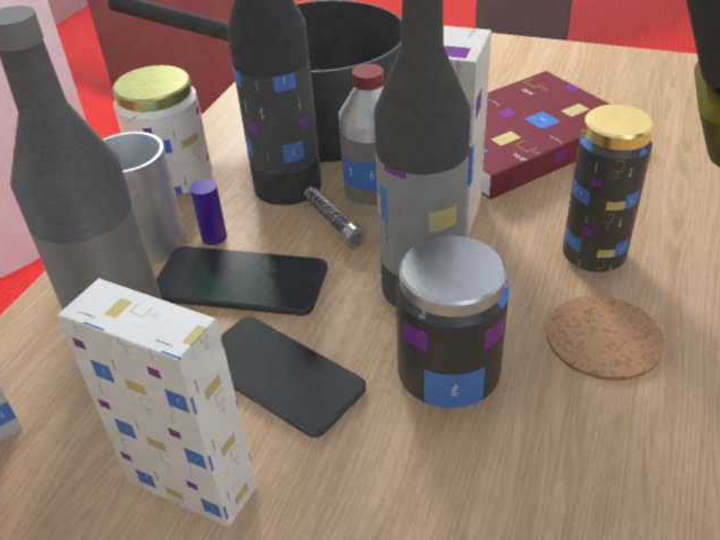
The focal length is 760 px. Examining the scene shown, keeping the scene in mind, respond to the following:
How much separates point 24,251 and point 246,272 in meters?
1.287

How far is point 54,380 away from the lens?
0.653 m

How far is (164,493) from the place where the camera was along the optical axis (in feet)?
1.814

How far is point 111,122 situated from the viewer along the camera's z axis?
236.2cm

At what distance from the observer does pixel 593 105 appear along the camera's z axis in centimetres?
90.1

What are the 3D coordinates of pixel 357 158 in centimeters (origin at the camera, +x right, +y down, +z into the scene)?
(-0.3, -11.2, 76.3)

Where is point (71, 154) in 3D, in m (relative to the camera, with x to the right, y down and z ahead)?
(-0.195, -0.078, 0.522)

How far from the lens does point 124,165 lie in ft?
2.509

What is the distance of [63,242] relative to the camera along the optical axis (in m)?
0.549

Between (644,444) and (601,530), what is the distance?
8.4 centimetres

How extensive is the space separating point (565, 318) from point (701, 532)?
0.699 feet

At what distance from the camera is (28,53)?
48.5 cm

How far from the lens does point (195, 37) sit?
2209mm

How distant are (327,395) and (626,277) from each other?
0.308m

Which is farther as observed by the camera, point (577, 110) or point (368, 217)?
point (577, 110)

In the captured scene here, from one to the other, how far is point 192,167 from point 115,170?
0.289m

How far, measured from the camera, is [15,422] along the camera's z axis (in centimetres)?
60.7

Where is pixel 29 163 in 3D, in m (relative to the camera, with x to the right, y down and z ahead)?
(-0.222, -0.071, 0.520)

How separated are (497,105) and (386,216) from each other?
343 mm
